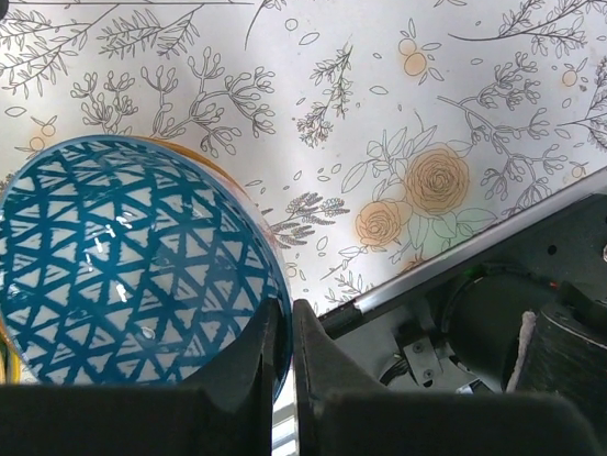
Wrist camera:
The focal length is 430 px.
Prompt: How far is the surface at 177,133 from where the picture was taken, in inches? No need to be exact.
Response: About 9 inches from the camera.

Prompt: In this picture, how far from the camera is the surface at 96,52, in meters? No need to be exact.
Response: Approximately 0.21 meters.

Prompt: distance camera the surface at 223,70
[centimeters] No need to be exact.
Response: Depth: 22 centimeters.

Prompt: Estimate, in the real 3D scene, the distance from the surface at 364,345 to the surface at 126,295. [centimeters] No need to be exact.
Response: Looks like 14 centimeters.

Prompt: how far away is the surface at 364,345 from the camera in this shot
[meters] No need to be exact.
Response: 0.25 meters.

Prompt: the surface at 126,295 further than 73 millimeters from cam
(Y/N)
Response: Y

